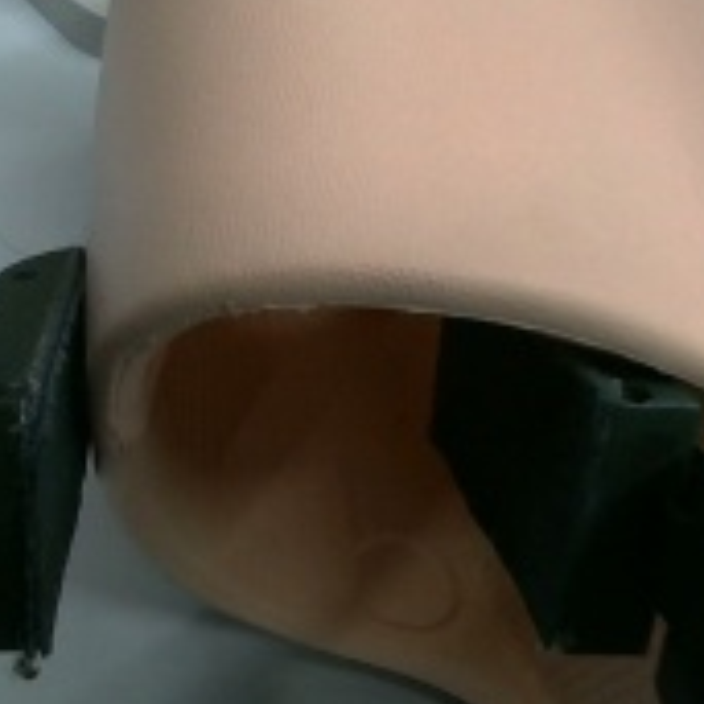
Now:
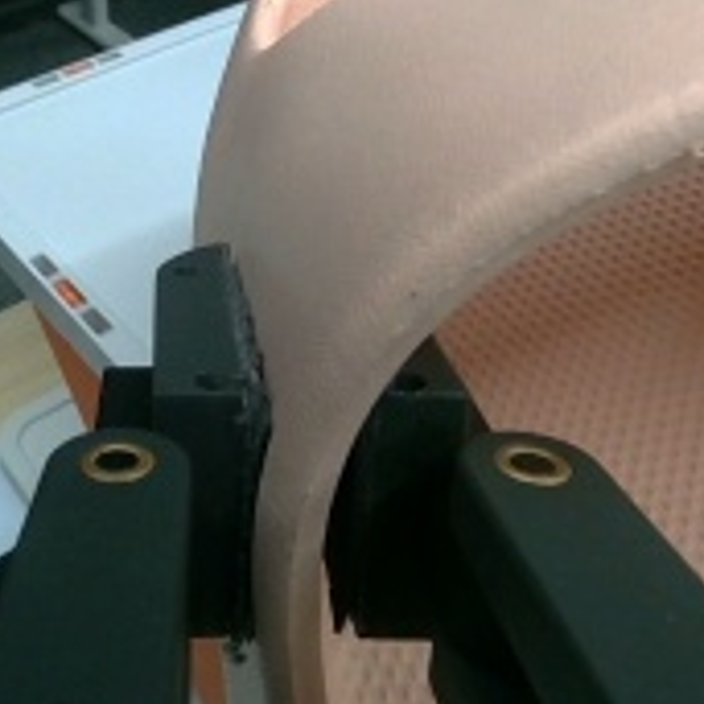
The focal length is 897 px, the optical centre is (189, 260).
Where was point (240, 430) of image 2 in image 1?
on the gripper
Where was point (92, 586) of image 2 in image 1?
on the gripper
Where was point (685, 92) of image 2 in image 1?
moved
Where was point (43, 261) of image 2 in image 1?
out of view
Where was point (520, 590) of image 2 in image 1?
on the gripper
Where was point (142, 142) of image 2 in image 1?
out of view
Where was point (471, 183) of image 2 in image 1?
moved
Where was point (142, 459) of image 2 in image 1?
on the gripper
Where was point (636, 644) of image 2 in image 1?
on the gripper
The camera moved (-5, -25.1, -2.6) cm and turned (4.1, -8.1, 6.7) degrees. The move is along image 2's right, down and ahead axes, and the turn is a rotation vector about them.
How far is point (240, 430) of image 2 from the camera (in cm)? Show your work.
Same point in image 1: it moves with the camera, so can't triangulate
Depth by eye ≈ 7.8 cm
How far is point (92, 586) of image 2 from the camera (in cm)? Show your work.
Same point in image 1: it moves with the camera, so can't triangulate
Depth by eye ≈ 5.8 cm
